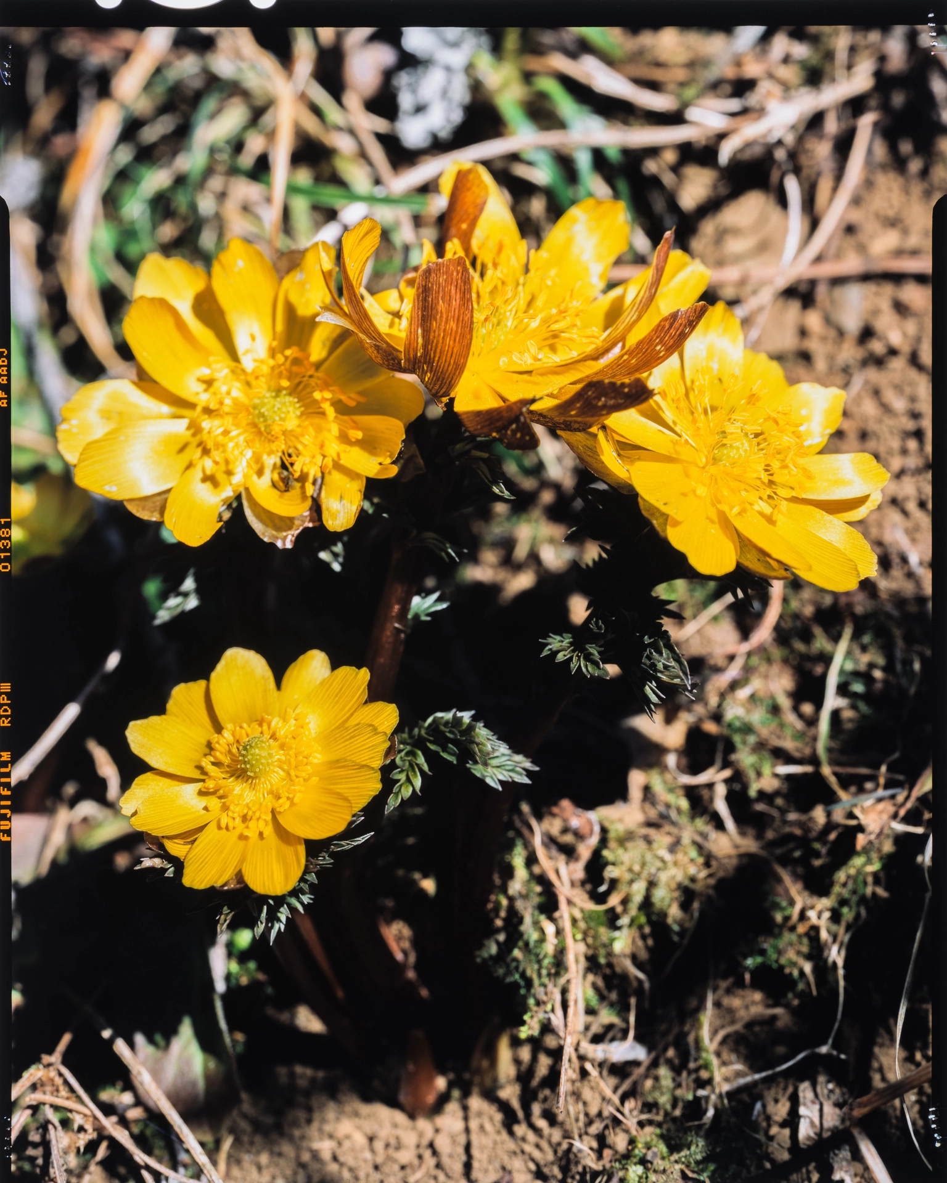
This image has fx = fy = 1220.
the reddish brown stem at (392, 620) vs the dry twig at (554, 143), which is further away the dry twig
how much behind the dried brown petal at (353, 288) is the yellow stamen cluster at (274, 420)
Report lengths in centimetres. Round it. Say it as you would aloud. two centimetres
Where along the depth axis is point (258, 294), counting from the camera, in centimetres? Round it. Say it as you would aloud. fourteen centimetres
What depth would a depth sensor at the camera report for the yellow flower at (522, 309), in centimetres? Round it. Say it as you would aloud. thirteen centimetres
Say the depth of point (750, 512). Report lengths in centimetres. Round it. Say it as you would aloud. thirteen centimetres
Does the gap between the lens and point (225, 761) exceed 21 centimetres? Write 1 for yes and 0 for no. 0
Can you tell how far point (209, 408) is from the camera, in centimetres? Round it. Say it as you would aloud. fourteen centimetres
